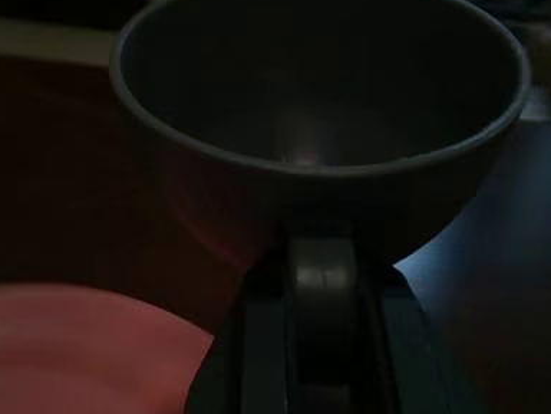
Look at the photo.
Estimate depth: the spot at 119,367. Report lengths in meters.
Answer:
0.213 meters
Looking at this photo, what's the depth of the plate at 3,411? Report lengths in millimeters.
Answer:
198 millimeters
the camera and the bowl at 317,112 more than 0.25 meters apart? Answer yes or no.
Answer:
no
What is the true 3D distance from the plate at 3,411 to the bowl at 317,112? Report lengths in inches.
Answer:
5.8 inches
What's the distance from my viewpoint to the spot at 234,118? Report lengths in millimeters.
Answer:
171 millimeters
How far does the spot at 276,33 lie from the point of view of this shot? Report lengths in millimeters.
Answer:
164 millimeters
